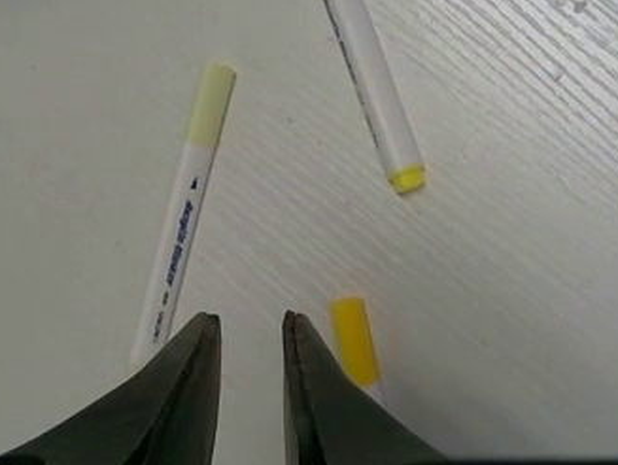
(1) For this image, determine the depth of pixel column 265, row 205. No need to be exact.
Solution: 11 in
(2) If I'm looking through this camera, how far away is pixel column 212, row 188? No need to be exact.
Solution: 11 in
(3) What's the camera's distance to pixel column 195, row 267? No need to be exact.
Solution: 11 in
